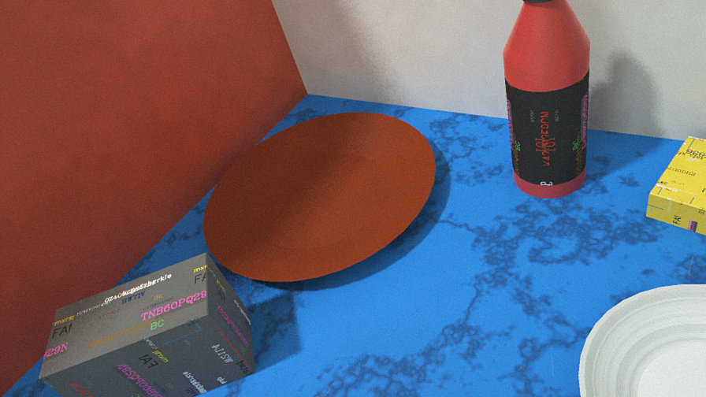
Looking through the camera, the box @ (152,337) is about 33 centimeters away.
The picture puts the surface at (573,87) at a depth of 36 centimeters.
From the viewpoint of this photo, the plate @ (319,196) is 51 centimeters away.
